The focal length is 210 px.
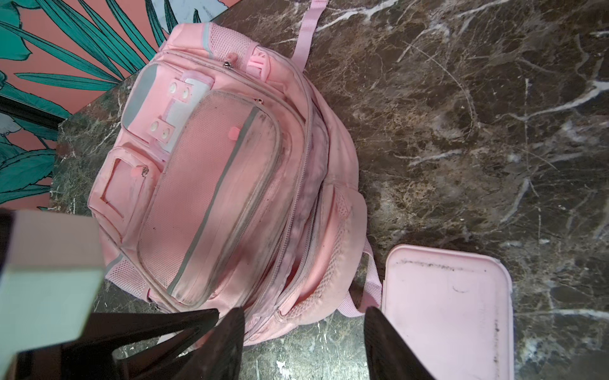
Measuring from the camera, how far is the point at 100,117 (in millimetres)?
515

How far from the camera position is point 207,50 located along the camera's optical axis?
1.027 ft

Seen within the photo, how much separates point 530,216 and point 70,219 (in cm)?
29.8

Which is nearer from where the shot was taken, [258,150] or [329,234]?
[329,234]

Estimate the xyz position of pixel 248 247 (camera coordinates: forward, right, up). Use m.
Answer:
(0.216, -0.054, -0.048)

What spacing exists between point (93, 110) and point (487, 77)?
78.3cm

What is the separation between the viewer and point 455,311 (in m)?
0.17

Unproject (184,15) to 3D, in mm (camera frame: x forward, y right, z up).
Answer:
(424, -234, 337)

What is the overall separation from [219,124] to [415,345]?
28.3cm

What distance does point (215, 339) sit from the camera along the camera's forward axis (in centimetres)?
7.3

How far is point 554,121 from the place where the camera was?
0.19 metres

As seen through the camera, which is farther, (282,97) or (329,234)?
(282,97)

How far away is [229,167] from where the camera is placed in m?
0.23

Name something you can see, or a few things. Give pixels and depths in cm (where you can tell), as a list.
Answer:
- mesh-padded shoulder strap [332, 282]
- pencil case [448, 312]: 17.1 cm

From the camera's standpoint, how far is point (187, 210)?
0.25m

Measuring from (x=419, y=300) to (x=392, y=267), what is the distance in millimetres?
31

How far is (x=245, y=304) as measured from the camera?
0.706ft

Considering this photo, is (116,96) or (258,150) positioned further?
(116,96)
